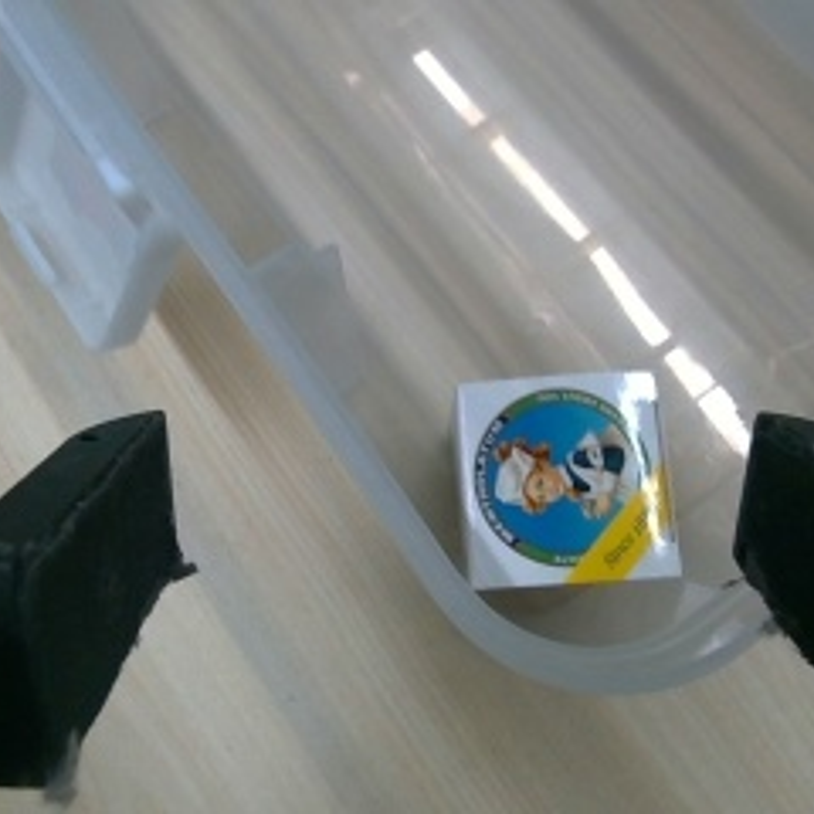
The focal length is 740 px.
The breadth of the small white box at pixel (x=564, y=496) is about 4.2 centimeters.
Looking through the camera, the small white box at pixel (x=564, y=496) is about 15.3 centimeters away.
